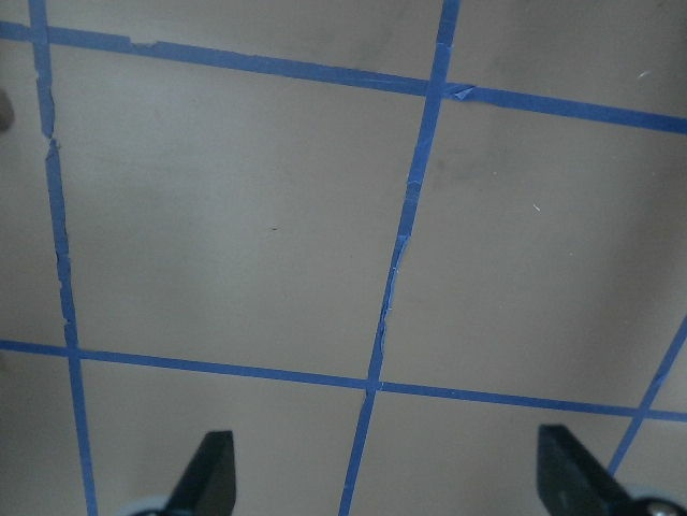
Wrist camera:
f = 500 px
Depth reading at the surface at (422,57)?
approximately 11.9 in
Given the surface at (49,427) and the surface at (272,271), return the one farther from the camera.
the surface at (49,427)
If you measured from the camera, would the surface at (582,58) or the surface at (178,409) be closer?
the surface at (582,58)
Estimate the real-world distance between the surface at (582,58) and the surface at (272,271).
approximately 9.7 in
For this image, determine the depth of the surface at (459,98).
approximately 12.4 in
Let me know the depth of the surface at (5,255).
approximately 14.1 in
